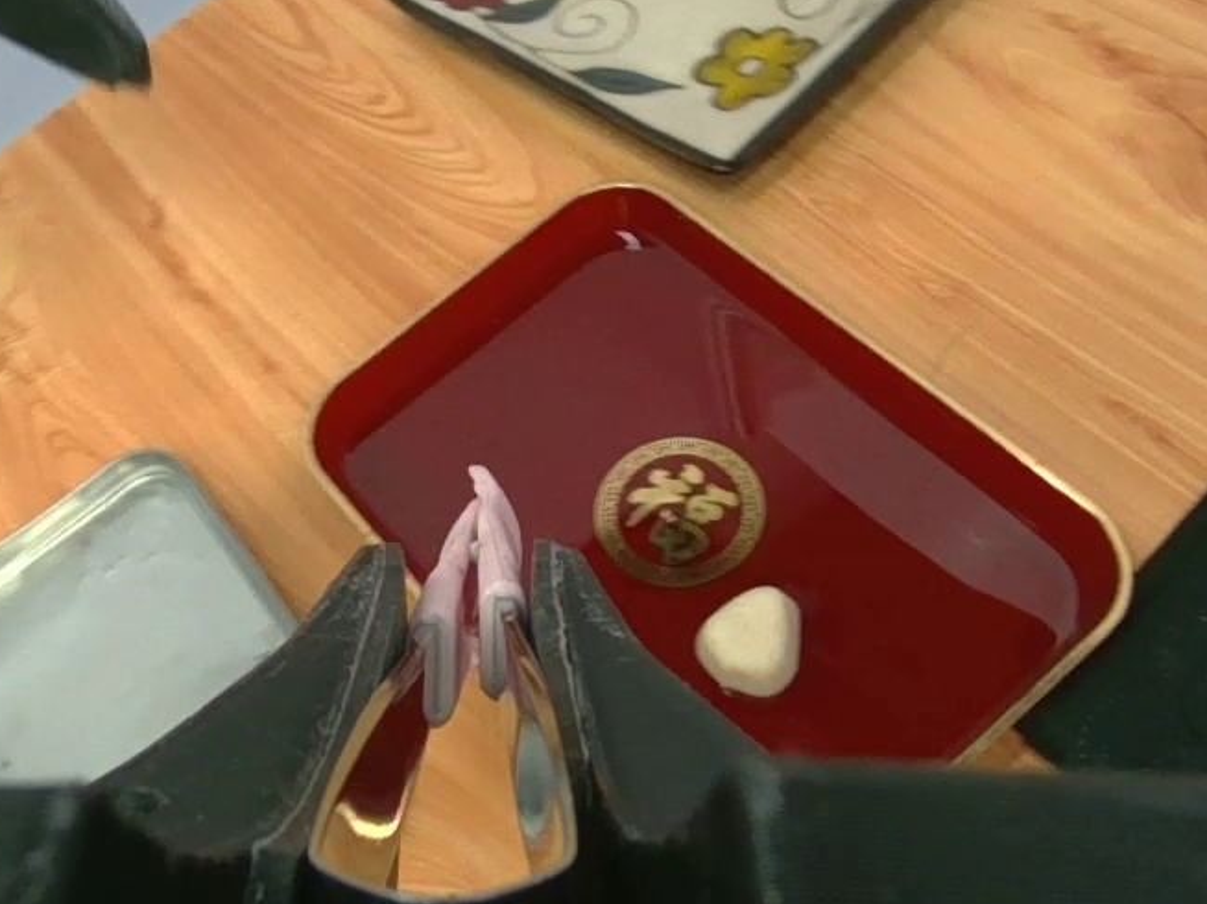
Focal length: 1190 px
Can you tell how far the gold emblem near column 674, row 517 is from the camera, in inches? 15.6 in
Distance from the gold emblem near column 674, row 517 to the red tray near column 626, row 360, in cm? 6.7 cm
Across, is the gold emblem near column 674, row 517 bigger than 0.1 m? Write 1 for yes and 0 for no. 0
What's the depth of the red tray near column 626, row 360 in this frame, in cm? 43.4 cm
